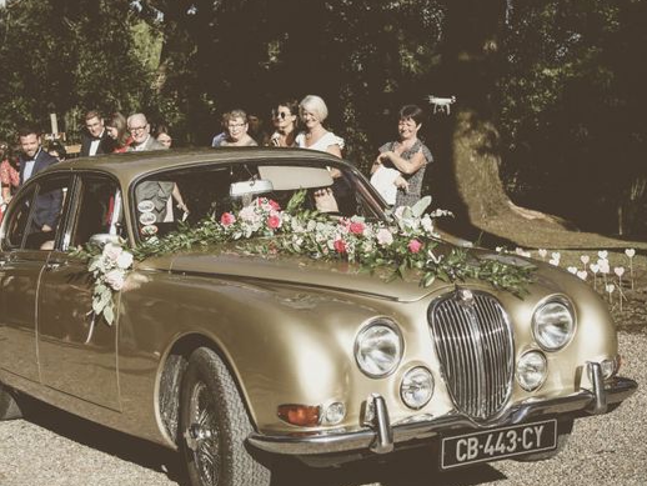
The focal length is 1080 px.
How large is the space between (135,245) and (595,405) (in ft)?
8.05

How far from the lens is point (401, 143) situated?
9057 millimetres

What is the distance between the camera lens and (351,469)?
18.9 ft

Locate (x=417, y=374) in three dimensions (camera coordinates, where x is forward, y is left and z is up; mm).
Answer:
(4602, -399, -556)

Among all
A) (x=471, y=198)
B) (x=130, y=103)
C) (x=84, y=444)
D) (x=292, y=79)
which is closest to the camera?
(x=84, y=444)

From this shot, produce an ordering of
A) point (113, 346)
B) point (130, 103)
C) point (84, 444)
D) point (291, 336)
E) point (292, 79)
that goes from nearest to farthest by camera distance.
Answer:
point (291, 336) < point (113, 346) < point (84, 444) < point (292, 79) < point (130, 103)

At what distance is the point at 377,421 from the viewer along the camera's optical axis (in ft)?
14.6

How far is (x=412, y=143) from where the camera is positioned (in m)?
8.96

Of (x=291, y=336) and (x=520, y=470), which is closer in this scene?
(x=291, y=336)

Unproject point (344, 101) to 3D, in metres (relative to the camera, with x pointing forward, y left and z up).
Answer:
(24.28, -0.46, 3.17)

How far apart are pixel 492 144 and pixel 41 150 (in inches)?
325

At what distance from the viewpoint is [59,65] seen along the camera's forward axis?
30.2 meters

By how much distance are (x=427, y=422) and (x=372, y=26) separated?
64.5ft

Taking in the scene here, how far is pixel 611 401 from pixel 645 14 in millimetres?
14910

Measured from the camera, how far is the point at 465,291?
189 inches

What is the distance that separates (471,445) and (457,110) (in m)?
13.3

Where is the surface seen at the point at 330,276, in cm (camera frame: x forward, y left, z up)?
(498, -3, -16)

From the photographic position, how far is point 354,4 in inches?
901

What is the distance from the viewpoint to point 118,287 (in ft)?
18.0

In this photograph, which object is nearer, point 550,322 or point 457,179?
point 550,322

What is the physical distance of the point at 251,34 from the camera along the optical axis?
23022mm

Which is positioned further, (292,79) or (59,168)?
(292,79)

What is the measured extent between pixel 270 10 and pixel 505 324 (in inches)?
718
